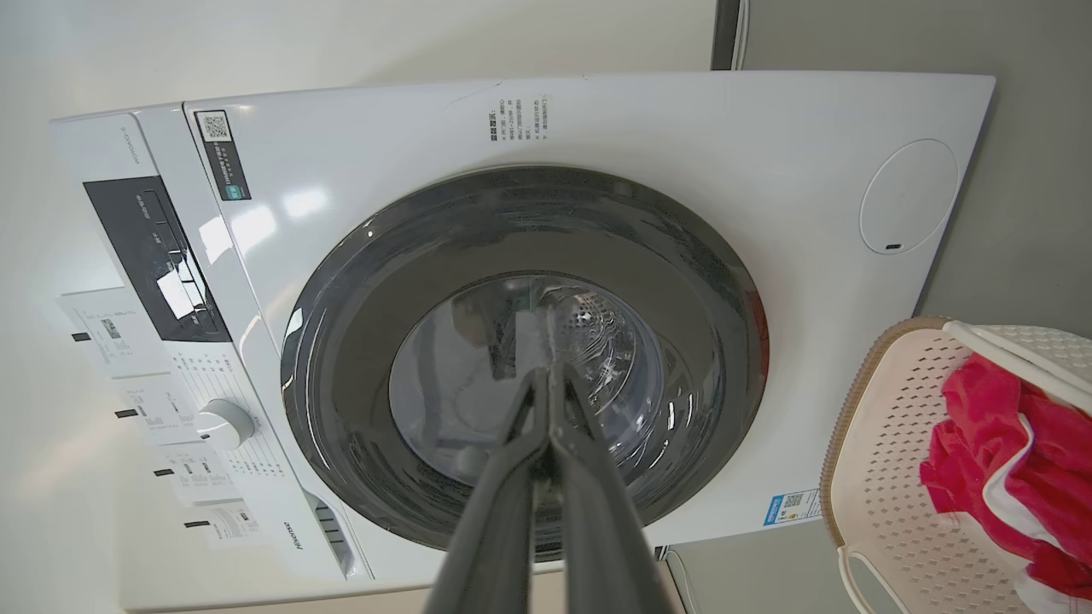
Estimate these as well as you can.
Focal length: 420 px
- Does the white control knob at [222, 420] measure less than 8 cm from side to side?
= Yep.
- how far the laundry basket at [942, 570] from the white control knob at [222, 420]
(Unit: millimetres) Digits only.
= 804
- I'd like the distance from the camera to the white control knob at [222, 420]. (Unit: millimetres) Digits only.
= 463
